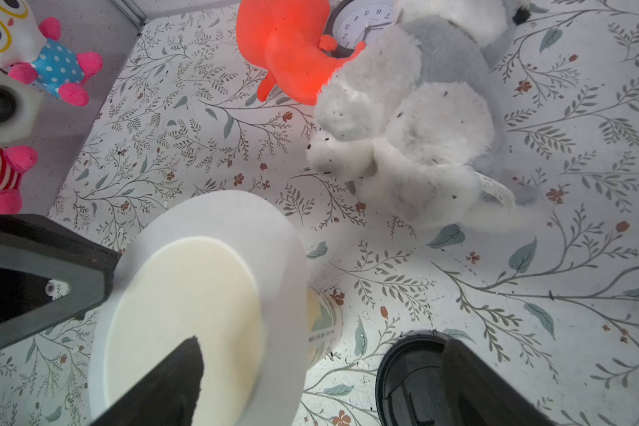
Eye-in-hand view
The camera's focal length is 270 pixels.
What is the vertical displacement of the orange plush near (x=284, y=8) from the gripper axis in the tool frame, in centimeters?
up by 14.2 centimeters

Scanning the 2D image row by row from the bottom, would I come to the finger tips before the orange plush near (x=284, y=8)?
yes

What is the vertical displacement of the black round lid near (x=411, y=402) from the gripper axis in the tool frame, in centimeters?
down by 13.4 centimeters

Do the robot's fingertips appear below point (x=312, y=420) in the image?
no

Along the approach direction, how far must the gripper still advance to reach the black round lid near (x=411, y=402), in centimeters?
roughly 6.0 centimeters

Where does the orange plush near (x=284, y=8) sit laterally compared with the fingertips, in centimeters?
left by 4.7 centimeters

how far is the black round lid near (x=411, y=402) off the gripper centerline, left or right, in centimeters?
right by 6.8 centimeters

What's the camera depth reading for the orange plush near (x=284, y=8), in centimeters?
roughly 30.8 centimeters

